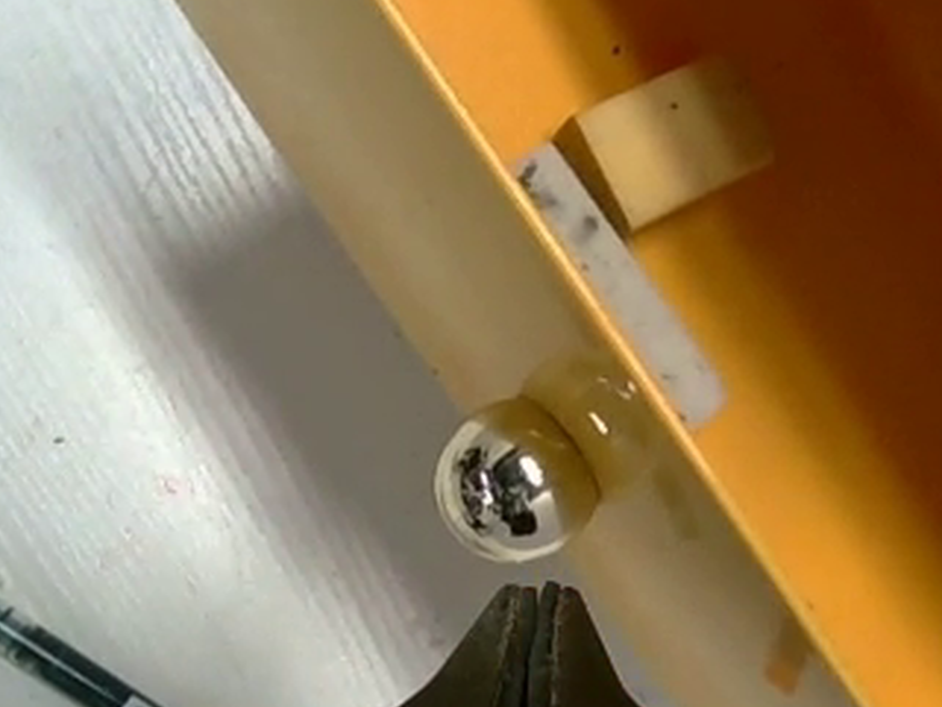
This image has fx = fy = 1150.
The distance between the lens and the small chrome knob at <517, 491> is 155 millimeters.
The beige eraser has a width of 21 millimeters.
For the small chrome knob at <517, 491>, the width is 21 millimeters.
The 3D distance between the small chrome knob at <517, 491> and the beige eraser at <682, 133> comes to 80 millimeters.
